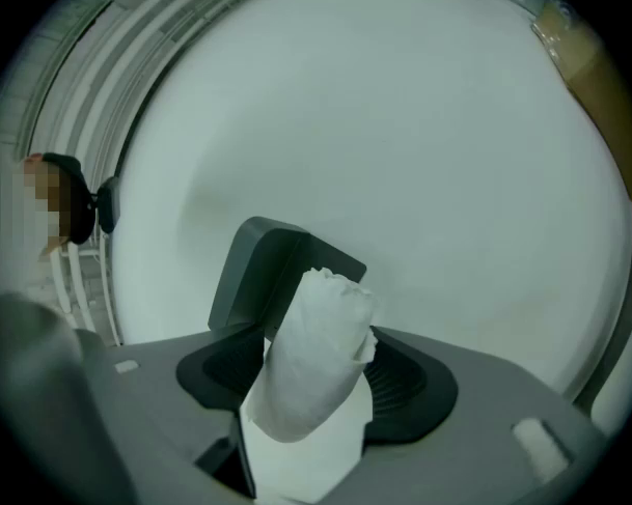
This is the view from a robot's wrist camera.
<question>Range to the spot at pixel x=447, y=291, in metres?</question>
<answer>Approx. 0.147 metres</answer>
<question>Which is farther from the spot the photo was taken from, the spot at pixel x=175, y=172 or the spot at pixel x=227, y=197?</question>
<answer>The spot at pixel x=175, y=172</answer>
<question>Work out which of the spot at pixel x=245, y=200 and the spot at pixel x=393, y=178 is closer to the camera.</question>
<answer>The spot at pixel x=393, y=178</answer>
